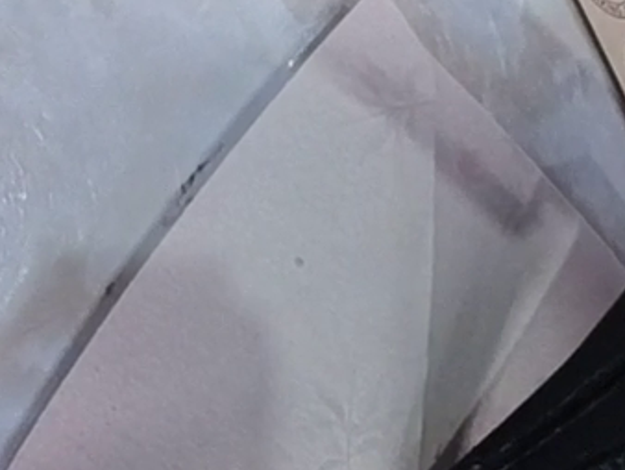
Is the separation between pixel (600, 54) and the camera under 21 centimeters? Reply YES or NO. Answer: YES.
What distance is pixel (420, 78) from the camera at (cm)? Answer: 11 centimeters.
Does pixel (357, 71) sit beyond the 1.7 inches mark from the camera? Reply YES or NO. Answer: YES.
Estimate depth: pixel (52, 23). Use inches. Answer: 3 inches.
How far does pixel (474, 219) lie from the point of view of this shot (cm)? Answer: 11 centimeters.
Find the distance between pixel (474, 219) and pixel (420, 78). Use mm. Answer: 26 millimeters.
